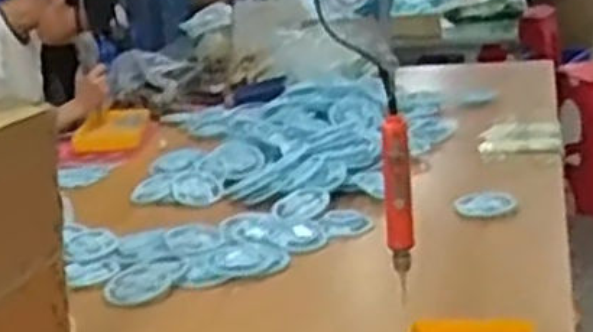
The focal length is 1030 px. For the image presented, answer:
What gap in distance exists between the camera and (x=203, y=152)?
6.141ft

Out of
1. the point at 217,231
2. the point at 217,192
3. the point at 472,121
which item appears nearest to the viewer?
the point at 217,231

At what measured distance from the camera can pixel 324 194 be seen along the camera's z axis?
1.607 metres

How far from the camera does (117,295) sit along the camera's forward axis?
1404 mm

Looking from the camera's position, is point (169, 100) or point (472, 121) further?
point (169, 100)

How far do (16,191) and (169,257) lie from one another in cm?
45.0

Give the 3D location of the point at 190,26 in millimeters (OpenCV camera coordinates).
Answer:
(-299, -393, 2879)

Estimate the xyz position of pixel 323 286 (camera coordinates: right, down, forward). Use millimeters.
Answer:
(37, 169, 1440)

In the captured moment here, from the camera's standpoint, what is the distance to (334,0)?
228.3 centimetres

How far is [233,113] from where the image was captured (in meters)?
2.049

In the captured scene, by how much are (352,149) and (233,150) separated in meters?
0.250

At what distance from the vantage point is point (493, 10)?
2456 mm

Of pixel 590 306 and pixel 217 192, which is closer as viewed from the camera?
pixel 217 192

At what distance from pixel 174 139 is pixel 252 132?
0.713 feet

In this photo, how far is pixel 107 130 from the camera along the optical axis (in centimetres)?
209.3

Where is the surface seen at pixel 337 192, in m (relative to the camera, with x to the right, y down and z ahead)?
(0.064, 0.042, 1.602)

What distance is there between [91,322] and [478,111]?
915 mm

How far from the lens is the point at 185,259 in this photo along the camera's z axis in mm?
1469

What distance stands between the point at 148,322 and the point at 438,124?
2.228 feet

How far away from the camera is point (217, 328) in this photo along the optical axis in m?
1.359

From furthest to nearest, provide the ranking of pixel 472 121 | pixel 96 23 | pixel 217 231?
1. pixel 96 23
2. pixel 472 121
3. pixel 217 231

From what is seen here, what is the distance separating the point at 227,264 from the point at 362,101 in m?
0.517
